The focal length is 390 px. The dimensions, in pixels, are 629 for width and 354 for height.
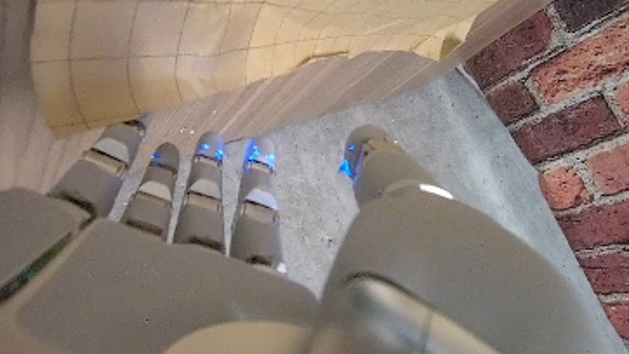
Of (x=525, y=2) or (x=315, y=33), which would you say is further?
(x=525, y=2)

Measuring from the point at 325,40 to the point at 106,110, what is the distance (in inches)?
7.00

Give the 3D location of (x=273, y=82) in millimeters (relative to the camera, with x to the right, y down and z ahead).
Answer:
(-36, -74, 319)

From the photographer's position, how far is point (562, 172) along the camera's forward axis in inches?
26.90

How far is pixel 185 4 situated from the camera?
0.545 ft

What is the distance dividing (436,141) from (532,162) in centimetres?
14.1

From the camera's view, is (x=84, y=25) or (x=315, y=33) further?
(x=315, y=33)

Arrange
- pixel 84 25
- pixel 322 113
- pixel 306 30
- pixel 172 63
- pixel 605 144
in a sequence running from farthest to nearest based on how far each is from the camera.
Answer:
1. pixel 605 144
2. pixel 322 113
3. pixel 306 30
4. pixel 172 63
5. pixel 84 25

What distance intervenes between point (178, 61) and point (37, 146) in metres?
0.099

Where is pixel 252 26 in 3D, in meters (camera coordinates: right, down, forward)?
(-0.037, -0.081, 0.219)

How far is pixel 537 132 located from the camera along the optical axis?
68.7 cm

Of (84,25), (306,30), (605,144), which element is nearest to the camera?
(84,25)

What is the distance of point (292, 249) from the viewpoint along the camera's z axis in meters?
0.433

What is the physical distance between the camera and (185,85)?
0.215 meters

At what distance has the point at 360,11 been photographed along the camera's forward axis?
27.9cm

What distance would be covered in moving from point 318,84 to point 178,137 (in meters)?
0.153

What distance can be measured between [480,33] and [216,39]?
0.475 meters

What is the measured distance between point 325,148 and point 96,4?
41.0 cm

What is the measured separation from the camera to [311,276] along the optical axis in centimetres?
43.6

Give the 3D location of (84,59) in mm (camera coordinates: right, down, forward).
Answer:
(-105, -49, 157)

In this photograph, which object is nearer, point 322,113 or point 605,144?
point 322,113

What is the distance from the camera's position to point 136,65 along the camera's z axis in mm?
181

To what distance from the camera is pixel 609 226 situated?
670mm
